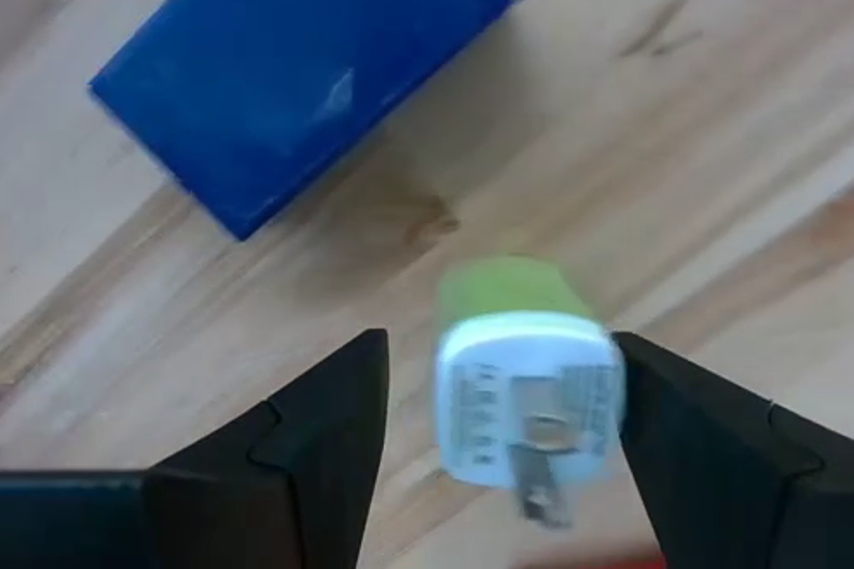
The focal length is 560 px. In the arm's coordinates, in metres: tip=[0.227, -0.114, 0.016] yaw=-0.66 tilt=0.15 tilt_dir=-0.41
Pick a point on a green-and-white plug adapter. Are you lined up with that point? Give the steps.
Green-and-white plug adapter: pixel (522, 383)
Where the gripper would land: (494, 359)
Error right in the image: about -0.001 m
Error up in the image: about 0.008 m, ignoring height (the point only appears below the landing spot because of the viewpoint)
Image right, in the arm's axes = (cos(yaw), sin(yaw)) = (cos(-0.66), sin(-0.66)) = (0.790, -0.613)
Image up, in the arm's axes = (-sin(yaw), cos(yaw)) = (0.613, 0.790)
Move = error right * image right + error up * image up = -0.001 * (0.790, -0.613) + 0.008 * (0.613, 0.790) = (0.004, 0.007) m
Target = tip + move = (0.227, -0.114) + (0.004, 0.007) = (0.231, -0.107) m
Length of the move = sqrt(0.004^2 + 0.007^2) = 0.008 m
Lined up (within 0.02 m)? 0.008 < 0.02, so yes
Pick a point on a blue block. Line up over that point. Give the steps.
Blue block: pixel (301, 76)
Where the gripper would land: (494, 359)
Error right in the image: about -0.032 m
Error up in the image: about 0.053 m
Image right, in the arm's axes = (cos(yaw), sin(yaw)) = (cos(-0.66), sin(-0.66)) = (0.790, -0.613)
Image up, in the arm's axes = (-sin(yaw), cos(yaw)) = (0.613, 0.790)
Move = error right * image right + error up * image up = -0.032 * (0.790, -0.613) + 0.053 * (0.613, 0.790) = (0.007, 0.061) m
Target = tip + move = (0.227, -0.114) + (0.007, 0.061) = (0.234, -0.053) m
Length of the move = sqrt(0.007^2 + 0.061^2) = 0.061 m
Lined up already (within 0.02 m)? 0.061 >= 0.02, so no
